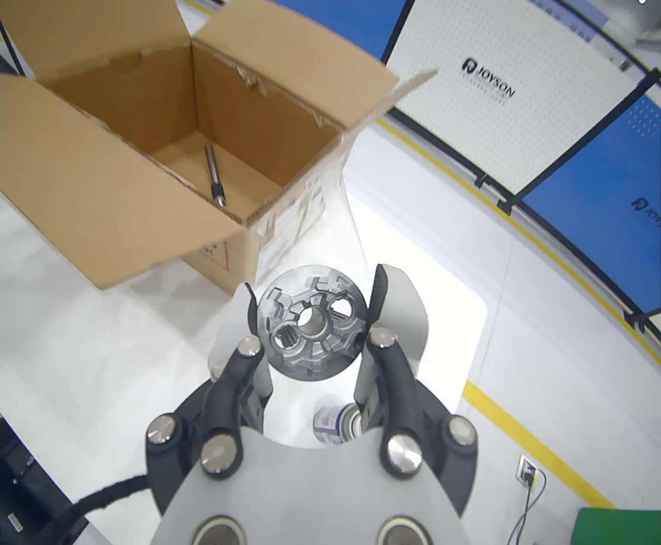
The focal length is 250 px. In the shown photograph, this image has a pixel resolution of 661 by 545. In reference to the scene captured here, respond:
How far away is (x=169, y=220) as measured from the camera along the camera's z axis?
181mm

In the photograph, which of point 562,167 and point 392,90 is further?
point 562,167

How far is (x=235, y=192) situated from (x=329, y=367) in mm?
396

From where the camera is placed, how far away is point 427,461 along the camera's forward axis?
0.212 feet

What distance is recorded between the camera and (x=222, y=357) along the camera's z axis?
8.9 cm

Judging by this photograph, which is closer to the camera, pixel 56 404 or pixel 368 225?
pixel 56 404

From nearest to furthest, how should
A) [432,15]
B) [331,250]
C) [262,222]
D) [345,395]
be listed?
[262,222] → [345,395] → [331,250] → [432,15]

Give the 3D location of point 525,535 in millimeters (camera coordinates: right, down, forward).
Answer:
(816, 1034, 886)

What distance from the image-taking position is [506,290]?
1.491m

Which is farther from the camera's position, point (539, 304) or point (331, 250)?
point (539, 304)

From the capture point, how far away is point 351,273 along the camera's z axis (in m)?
0.414

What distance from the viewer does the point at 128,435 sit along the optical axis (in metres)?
0.248

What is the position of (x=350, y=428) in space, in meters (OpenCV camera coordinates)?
(0.026, 0.140, 0.226)

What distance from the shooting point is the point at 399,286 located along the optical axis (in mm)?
103

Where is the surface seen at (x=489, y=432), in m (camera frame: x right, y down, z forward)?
(0.726, 0.679, 1.041)

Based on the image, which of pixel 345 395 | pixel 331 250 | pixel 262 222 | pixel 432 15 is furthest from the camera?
pixel 432 15

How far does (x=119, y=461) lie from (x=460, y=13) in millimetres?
2461

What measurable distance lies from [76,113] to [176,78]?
9.25 inches

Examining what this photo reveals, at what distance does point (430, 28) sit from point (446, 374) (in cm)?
223.3

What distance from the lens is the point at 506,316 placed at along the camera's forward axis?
1391 mm

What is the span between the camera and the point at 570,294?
1682 millimetres

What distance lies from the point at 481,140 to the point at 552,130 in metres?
0.434

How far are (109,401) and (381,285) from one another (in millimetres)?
318
